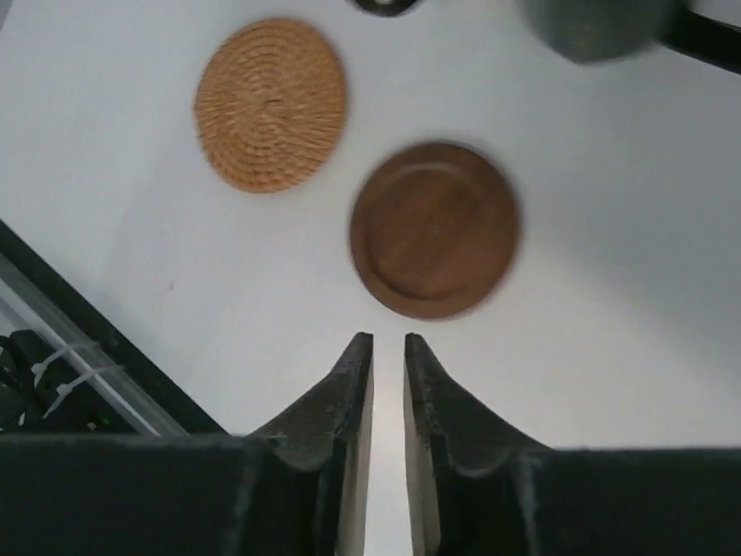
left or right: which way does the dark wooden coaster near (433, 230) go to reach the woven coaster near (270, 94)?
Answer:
left
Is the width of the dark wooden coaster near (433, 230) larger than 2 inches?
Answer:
yes
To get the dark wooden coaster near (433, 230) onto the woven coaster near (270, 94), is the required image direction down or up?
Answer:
up
